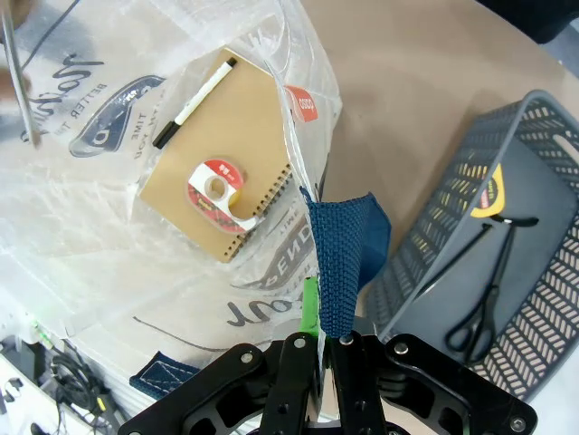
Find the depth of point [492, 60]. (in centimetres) 29.8 cm.
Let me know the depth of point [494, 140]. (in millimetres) 225 mm.
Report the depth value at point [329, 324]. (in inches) 4.3 in.
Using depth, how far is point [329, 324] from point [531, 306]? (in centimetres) 39.4 cm.
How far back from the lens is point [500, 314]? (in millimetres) 366 mm.
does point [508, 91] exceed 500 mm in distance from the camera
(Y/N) N.
